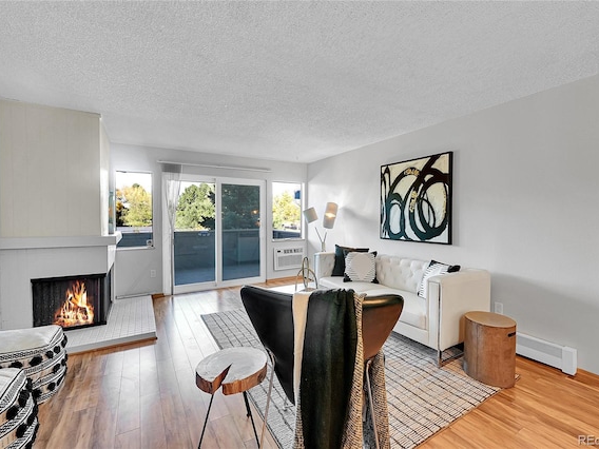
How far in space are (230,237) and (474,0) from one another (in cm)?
477

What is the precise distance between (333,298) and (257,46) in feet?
5.64

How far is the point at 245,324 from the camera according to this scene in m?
3.56

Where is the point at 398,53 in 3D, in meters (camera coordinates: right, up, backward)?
(0.69, 1.20, -1.96)

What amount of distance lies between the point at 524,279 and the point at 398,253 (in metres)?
1.56

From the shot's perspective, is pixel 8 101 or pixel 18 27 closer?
pixel 18 27

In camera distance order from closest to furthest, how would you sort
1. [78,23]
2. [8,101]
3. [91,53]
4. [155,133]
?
[78,23] → [91,53] → [8,101] → [155,133]

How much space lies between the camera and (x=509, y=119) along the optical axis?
2774 millimetres

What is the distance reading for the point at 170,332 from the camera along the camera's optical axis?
133 inches

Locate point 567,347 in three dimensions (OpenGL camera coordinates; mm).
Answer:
(2328, -1065, -2378)

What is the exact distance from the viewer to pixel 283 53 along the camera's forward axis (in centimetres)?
200

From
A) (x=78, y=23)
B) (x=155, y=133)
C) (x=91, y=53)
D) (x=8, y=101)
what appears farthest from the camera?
(x=155, y=133)

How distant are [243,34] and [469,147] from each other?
264 cm

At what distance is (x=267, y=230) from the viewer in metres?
5.82

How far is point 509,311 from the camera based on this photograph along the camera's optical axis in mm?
2763

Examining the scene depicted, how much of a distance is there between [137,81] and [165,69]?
388mm

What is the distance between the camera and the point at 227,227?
539cm

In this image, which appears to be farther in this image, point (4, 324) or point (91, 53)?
point (4, 324)

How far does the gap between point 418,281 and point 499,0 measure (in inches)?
104

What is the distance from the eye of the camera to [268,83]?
2.47 meters

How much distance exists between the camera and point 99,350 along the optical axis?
2.96 meters

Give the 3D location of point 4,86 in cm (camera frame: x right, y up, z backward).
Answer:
(-259, 121, -259)
